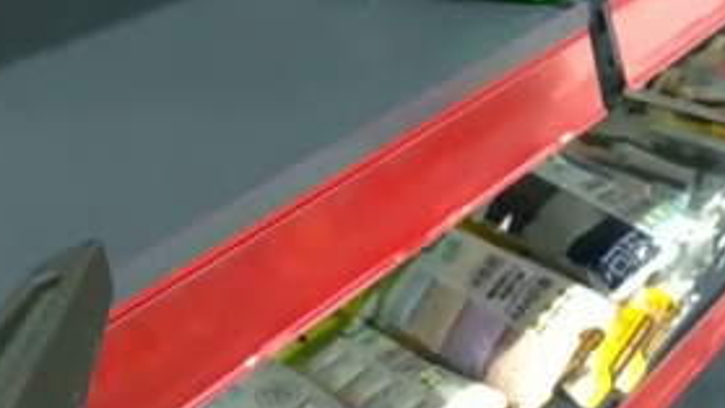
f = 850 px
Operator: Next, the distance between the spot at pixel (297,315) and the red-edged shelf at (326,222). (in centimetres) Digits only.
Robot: 3.3
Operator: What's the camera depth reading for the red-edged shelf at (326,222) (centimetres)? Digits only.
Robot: 29.1
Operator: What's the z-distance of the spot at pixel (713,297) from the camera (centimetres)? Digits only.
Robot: 82.7
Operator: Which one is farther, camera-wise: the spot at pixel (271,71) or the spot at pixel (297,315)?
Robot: spot at pixel (271,71)
